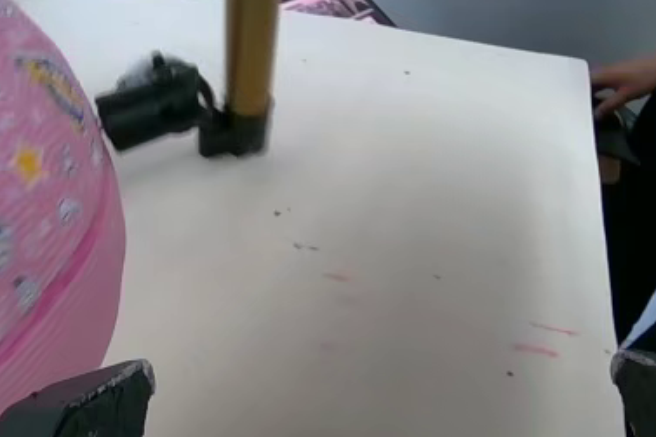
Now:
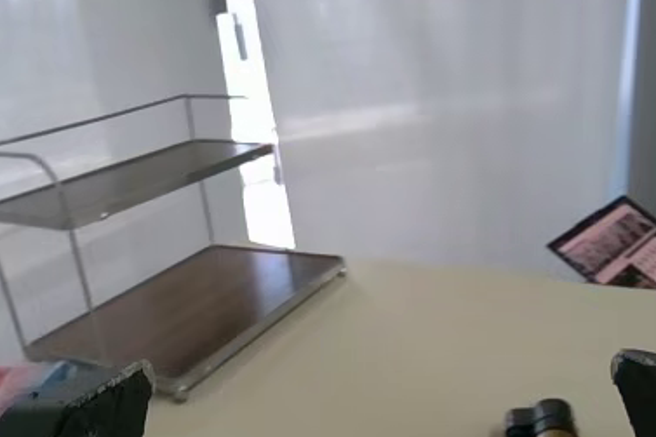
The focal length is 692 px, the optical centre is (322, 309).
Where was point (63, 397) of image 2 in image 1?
on the gripper
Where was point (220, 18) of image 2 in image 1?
out of view
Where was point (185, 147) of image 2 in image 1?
out of view
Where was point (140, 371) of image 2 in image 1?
on the gripper
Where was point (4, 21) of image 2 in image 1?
out of view
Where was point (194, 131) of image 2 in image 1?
out of view
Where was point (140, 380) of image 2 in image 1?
on the gripper
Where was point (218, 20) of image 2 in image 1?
out of view
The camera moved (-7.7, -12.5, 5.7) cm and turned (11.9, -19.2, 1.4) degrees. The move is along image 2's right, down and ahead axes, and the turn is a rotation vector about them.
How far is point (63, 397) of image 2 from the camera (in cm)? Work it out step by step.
Same point in image 1: it moves with the camera, so can't triangulate
Estimated depth ≈ 7.9 cm
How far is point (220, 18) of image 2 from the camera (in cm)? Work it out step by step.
Same point in image 1: out of view, so can't triangulate
Estimated depth ≈ 92.0 cm
